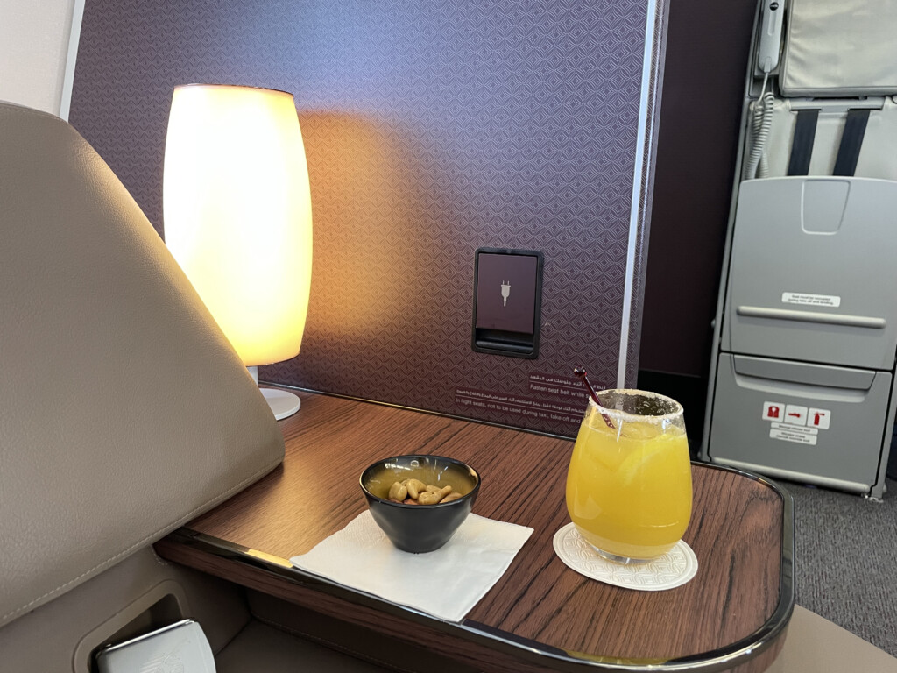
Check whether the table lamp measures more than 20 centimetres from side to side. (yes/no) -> no
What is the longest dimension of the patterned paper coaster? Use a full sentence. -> The longest side of the patterned paper coaster is approximately 9.7 centimetres.
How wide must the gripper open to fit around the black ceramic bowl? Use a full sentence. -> To fit around the black ceramic bowl, the fingers should spread 7.4 centimetres.
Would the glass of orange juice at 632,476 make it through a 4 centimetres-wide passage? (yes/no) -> no
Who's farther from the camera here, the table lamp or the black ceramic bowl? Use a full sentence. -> Between the table lamp and the black ceramic bowl, the object deeper in the scene is the table lamp.
